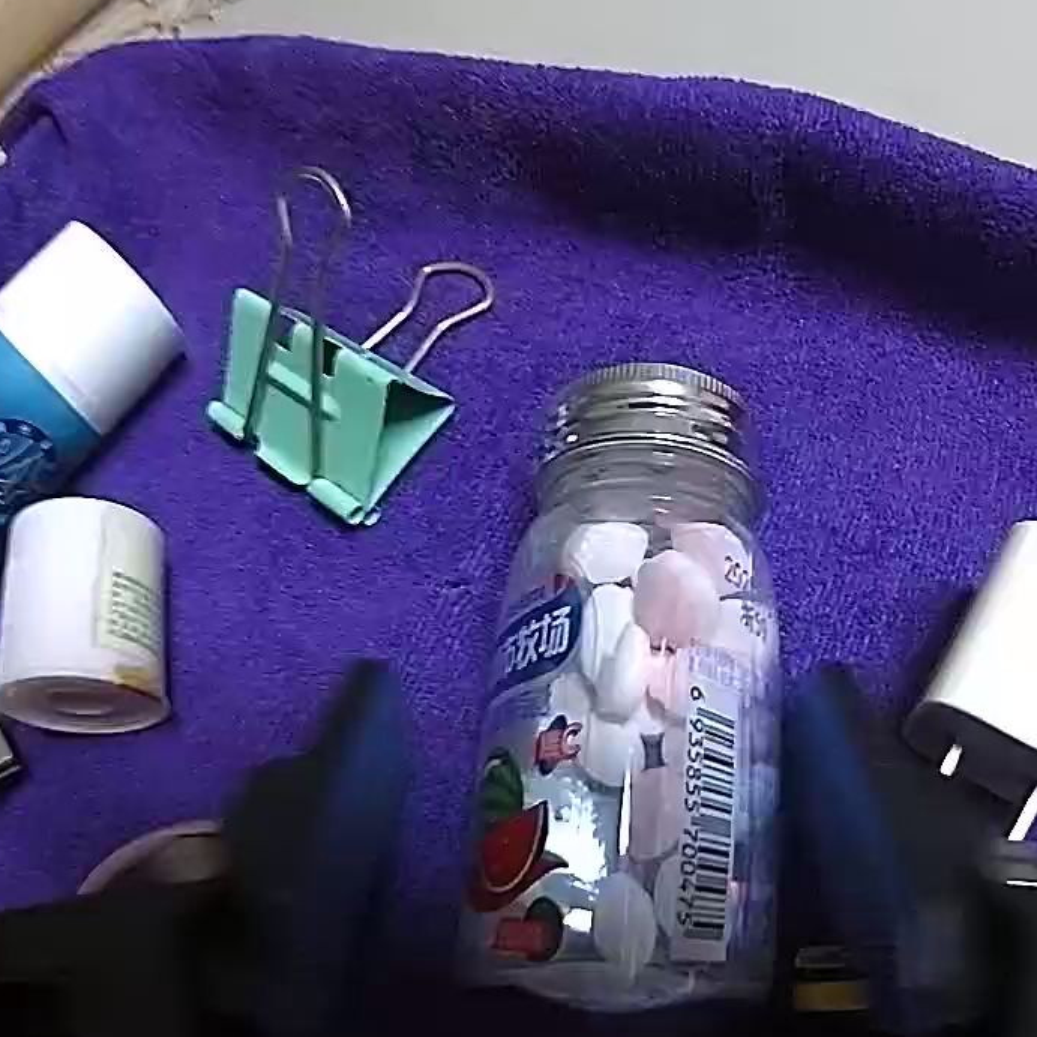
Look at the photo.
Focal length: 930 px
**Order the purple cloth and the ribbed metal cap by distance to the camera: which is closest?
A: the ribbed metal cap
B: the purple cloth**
A

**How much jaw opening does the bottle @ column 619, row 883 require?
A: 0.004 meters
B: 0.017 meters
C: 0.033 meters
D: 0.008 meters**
C

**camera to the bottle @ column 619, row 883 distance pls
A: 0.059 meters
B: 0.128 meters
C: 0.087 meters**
C

